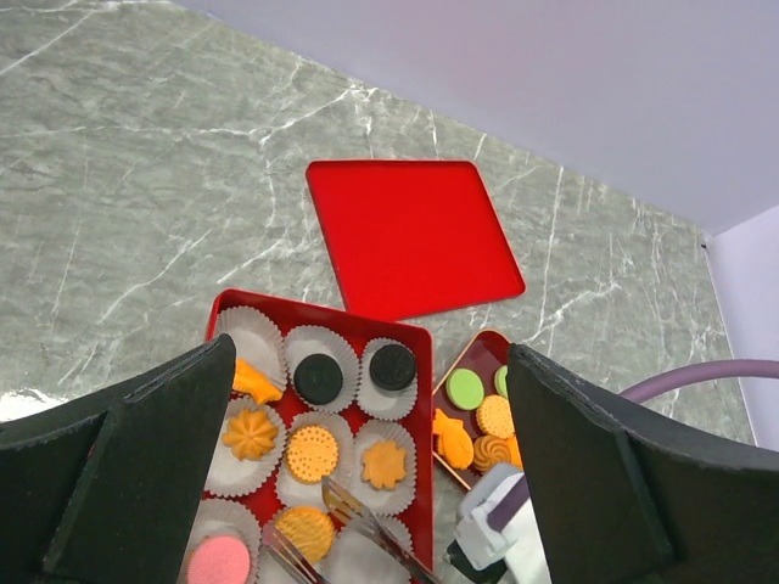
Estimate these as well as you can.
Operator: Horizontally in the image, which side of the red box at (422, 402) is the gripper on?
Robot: Left
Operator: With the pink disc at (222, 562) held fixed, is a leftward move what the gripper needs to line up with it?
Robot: Yes
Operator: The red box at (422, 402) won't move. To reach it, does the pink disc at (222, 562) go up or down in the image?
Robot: Up
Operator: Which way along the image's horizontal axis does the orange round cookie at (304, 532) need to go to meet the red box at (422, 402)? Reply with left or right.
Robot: Right
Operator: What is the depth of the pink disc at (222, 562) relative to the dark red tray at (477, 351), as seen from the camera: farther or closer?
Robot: Closer
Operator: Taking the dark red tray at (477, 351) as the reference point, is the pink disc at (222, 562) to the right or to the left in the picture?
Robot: Left
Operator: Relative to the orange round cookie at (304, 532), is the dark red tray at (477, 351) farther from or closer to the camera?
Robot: Farther
